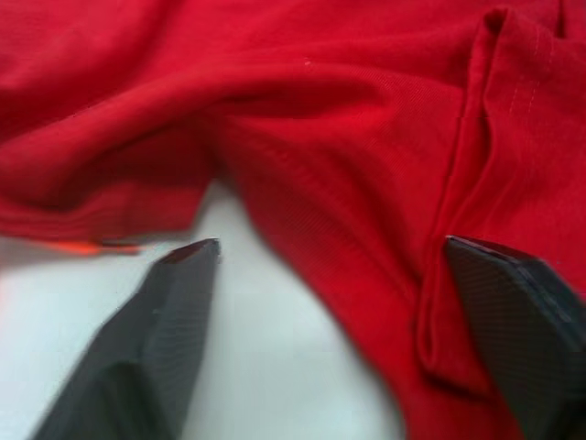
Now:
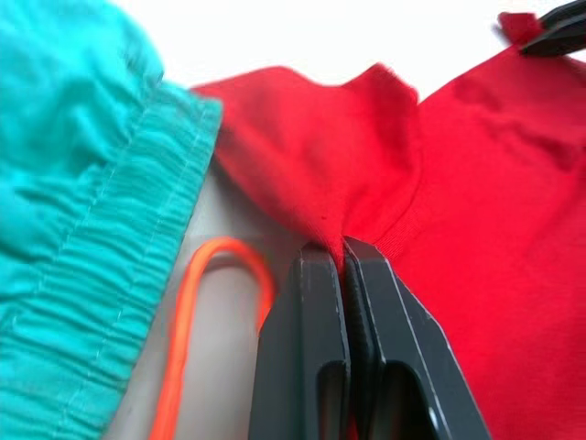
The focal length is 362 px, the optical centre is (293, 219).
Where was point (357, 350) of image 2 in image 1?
on the gripper
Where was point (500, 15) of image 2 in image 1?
out of view
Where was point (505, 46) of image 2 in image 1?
out of view
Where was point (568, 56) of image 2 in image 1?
out of view
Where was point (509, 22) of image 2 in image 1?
out of view
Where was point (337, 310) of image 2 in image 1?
on the gripper
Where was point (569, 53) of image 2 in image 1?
out of view
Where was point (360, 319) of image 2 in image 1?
on the gripper
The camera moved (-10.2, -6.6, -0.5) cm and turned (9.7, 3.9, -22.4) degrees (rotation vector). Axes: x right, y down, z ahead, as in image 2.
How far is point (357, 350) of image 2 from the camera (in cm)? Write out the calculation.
Same point in image 1: it moves with the camera, so can't triangulate
Estimated depth: about 6.2 cm
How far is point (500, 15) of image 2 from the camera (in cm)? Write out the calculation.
Same point in image 1: out of view, so can't triangulate
Estimated depth: about 26.8 cm
